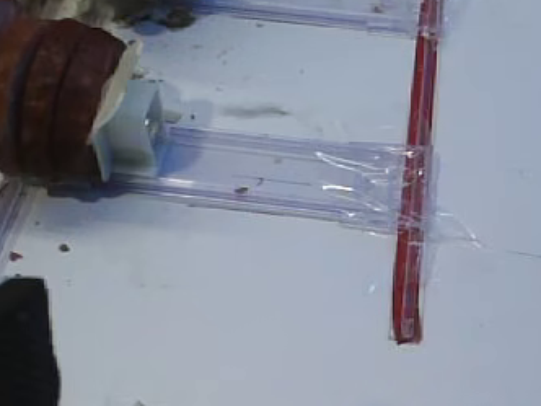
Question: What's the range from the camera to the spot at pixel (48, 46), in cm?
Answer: Somewhere near 28.2cm.

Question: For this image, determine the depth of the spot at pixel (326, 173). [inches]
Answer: It's about 12.9in away.

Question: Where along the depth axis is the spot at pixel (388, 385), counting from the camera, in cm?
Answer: The spot at pixel (388, 385) sits about 28.0cm away.

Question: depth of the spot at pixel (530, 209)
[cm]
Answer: About 31.3cm.

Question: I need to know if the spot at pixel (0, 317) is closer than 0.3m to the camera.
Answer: yes

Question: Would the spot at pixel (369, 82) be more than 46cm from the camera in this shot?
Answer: no

